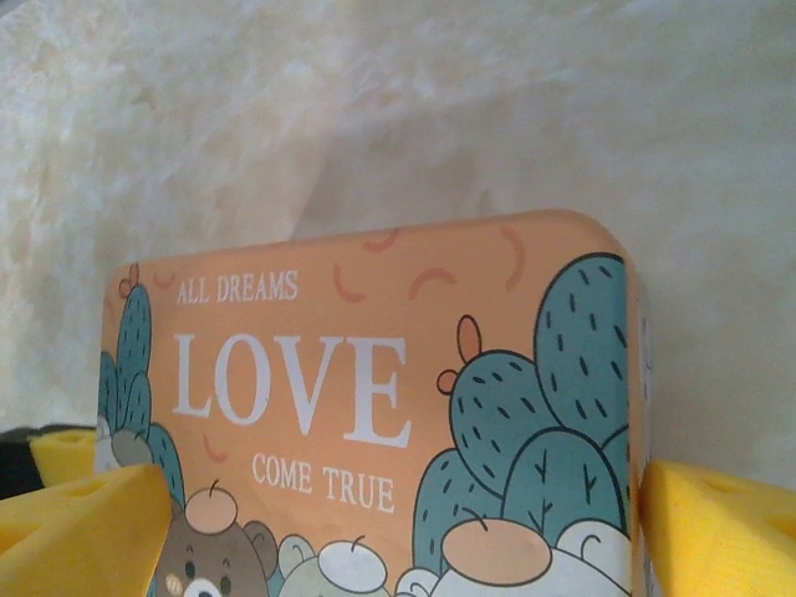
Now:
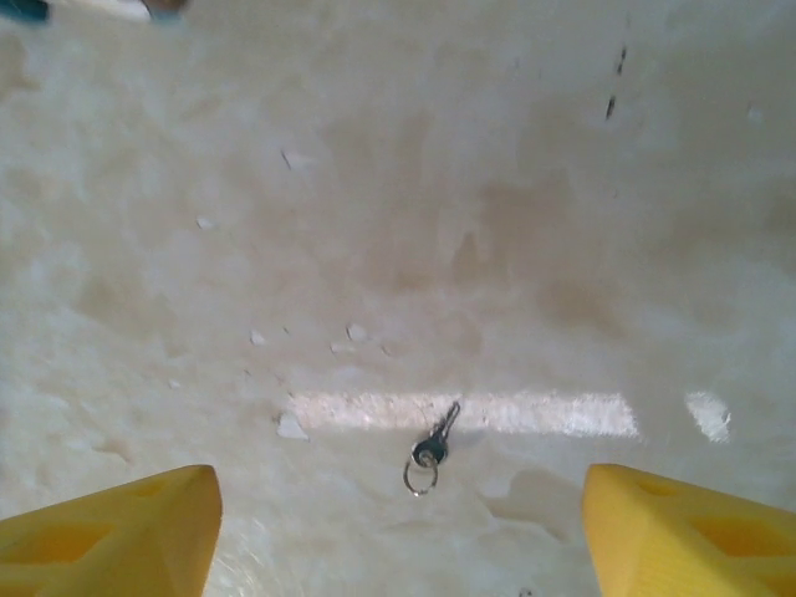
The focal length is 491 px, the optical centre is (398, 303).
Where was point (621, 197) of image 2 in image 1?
out of view
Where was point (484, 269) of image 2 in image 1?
out of view
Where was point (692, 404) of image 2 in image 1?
out of view
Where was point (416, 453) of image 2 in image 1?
out of view
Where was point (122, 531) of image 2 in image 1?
on the gripper
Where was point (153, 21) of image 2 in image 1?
out of view
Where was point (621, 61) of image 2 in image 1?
out of view
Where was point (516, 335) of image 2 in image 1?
out of view
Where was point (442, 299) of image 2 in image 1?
out of view
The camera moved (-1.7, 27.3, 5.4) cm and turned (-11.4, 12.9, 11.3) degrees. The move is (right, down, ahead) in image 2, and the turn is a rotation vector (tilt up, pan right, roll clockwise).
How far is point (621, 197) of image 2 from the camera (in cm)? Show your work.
Same point in image 1: out of view, so can't triangulate
Depth ~ 15.9 cm
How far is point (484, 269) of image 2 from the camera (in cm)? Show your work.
Same point in image 1: out of view, so can't triangulate
Depth ~ 17.8 cm
